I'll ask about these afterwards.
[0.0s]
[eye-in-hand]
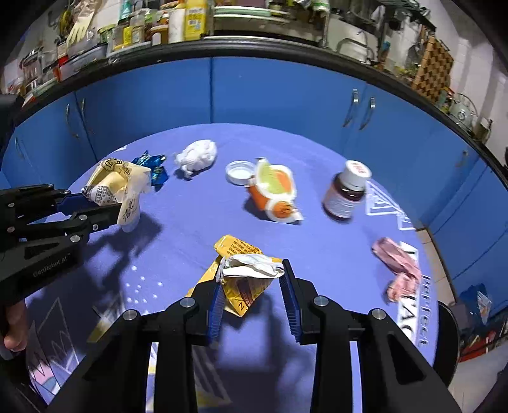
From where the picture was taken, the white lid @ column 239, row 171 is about 251mm away.
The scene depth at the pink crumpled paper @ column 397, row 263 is 168mm.
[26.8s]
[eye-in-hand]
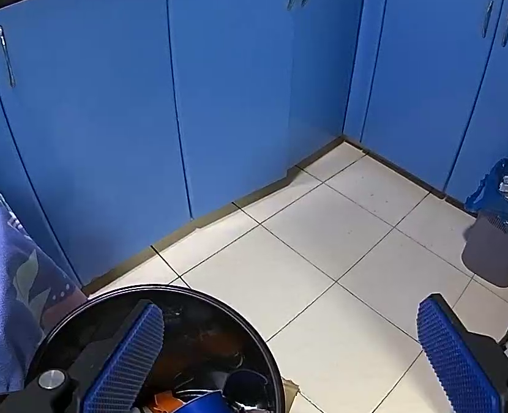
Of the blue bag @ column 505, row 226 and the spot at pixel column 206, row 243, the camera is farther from the spot at pixel column 206, row 243.
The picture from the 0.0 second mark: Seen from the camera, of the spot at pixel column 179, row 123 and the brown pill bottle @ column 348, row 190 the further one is the spot at pixel column 179, row 123.
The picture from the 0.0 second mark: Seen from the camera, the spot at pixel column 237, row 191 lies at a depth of 238mm.
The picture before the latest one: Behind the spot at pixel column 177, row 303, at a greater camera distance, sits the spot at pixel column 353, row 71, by 246mm.
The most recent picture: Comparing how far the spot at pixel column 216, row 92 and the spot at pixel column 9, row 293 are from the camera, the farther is the spot at pixel column 216, row 92.
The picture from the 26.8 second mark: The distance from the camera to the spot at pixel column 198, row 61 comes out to 792mm.
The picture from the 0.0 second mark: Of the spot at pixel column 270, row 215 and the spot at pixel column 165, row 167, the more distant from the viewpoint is the spot at pixel column 165, row 167.
